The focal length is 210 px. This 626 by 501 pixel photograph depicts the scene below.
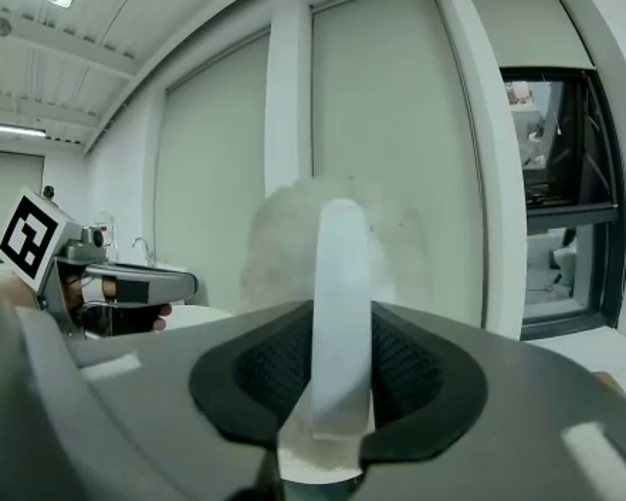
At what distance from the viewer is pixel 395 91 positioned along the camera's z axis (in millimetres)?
835

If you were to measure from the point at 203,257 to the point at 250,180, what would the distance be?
2.487 ft

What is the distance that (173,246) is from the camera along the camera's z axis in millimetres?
1878

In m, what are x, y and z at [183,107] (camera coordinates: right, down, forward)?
(-1.312, -1.296, 1.656)

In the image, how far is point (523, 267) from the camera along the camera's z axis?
1.873ft

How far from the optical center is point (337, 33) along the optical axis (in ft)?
2.957

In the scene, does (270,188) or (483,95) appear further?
(270,188)

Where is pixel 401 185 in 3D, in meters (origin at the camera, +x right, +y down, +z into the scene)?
(0.413, -0.300, 0.917)

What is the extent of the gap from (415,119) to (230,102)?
1.341 meters

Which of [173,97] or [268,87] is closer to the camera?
[268,87]

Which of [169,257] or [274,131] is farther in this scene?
[169,257]

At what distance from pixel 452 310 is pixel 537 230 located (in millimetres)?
612

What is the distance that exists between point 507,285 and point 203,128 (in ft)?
7.167

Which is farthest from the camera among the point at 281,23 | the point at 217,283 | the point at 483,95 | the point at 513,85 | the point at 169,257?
the point at 169,257

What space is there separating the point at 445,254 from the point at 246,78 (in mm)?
1745

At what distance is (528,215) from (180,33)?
2.854 meters

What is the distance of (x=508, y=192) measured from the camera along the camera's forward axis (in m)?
0.552

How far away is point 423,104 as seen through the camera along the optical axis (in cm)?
78.5

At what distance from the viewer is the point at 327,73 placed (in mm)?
982

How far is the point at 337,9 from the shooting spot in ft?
2.819

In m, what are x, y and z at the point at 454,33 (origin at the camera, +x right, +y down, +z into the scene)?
(0.672, -1.035, 0.557)

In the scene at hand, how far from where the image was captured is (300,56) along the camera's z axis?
0.912 metres

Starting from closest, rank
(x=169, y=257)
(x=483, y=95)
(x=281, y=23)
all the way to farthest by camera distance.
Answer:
(x=483, y=95)
(x=281, y=23)
(x=169, y=257)
